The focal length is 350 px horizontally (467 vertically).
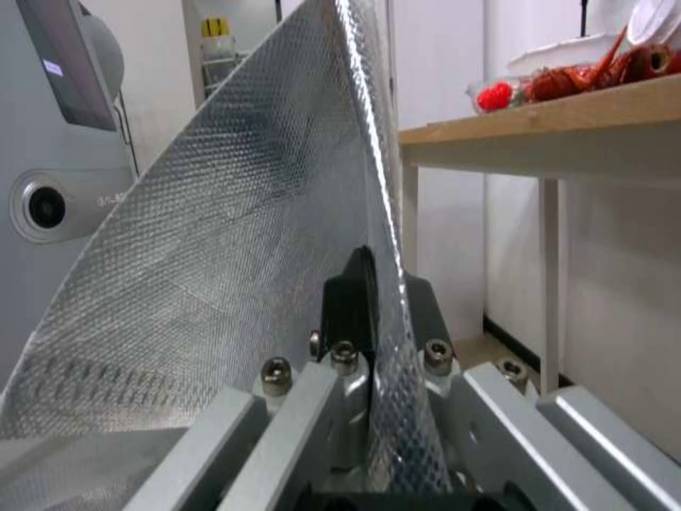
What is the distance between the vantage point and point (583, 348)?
1082 millimetres

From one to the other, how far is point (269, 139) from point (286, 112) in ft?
0.04

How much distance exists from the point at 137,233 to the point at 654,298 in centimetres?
113.0

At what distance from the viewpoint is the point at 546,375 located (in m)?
1.15

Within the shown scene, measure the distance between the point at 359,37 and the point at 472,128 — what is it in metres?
0.37

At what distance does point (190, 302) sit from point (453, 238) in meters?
1.45

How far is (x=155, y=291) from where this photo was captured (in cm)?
16.5

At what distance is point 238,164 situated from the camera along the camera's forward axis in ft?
0.54

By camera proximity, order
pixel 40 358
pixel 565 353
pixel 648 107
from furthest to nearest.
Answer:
pixel 565 353, pixel 648 107, pixel 40 358

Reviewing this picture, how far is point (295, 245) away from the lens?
0.18 m

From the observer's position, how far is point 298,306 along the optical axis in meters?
0.18

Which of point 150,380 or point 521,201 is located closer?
point 150,380

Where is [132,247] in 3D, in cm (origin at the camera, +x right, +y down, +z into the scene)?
(-9.7, -0.4, 15.8)

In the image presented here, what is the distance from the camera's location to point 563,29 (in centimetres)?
103.5

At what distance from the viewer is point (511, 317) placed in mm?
1416

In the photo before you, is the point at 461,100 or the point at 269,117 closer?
the point at 269,117

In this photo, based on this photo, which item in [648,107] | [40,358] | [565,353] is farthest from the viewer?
[565,353]

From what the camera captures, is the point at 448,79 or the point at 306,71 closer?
the point at 306,71

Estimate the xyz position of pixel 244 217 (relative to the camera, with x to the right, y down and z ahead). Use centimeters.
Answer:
(-5.0, -1.5, 17.4)

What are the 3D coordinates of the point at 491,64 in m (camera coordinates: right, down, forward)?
(0.600, -0.584, 1.373)

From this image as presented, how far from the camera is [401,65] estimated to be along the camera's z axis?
132.1 cm

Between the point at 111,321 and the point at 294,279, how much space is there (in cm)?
8.7

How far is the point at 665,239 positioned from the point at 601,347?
30.4cm
